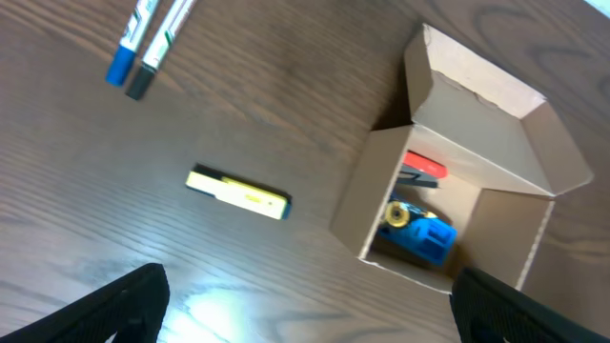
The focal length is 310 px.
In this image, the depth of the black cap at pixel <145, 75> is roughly 31 cm.
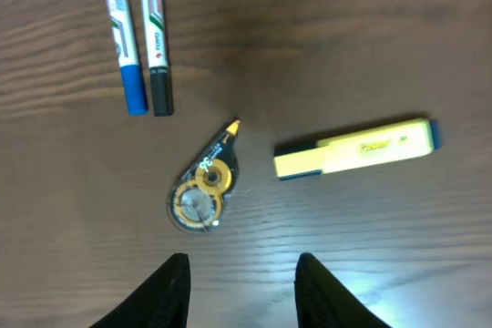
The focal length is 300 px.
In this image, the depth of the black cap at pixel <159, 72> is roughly 23 cm.
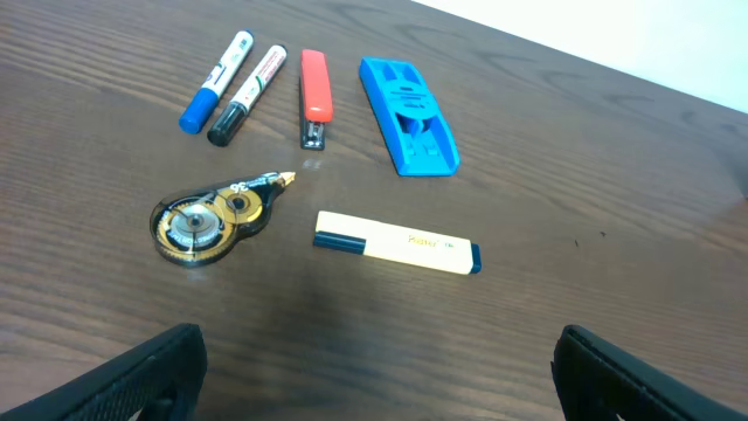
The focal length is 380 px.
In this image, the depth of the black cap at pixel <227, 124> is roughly 28 cm.
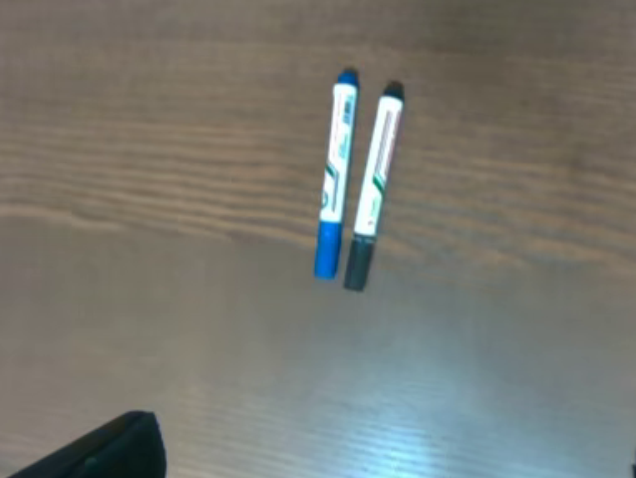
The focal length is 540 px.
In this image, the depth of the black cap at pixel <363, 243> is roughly 36 cm.
